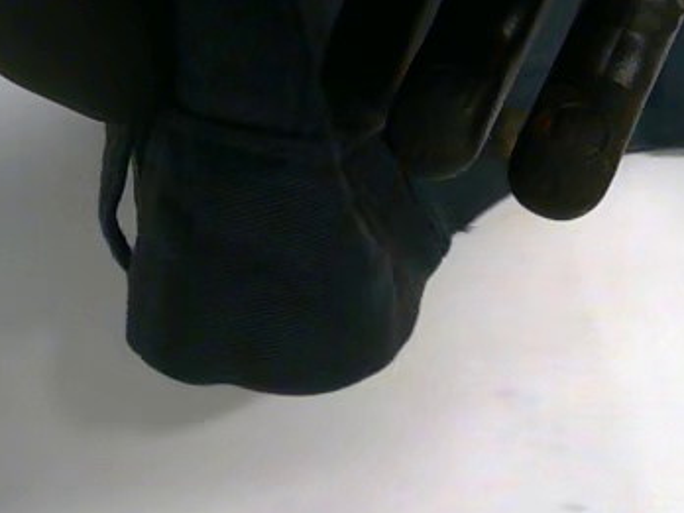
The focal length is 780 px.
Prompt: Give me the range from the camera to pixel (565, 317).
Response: 27.3 cm.

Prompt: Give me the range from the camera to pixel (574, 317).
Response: 27.5 cm.

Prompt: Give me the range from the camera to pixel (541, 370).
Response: 26.2 cm.

